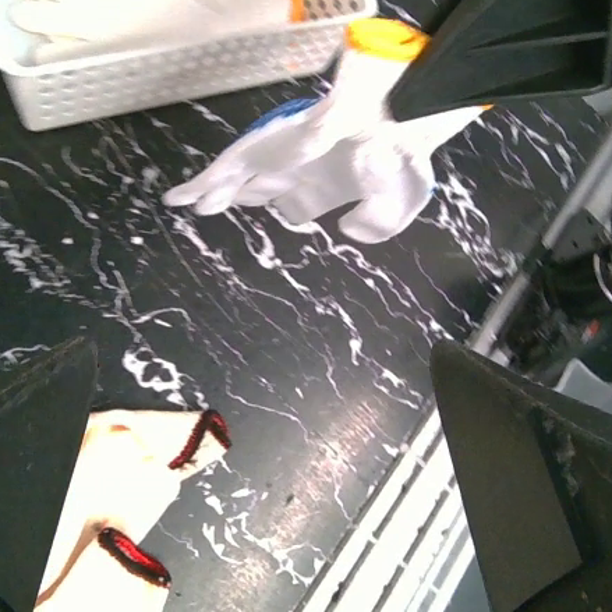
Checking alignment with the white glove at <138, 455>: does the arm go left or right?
Left.
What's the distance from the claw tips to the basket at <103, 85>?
Approximately 29.9 cm.
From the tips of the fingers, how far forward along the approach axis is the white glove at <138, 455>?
Approximately 5.5 cm.
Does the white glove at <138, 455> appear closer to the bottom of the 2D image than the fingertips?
Yes.
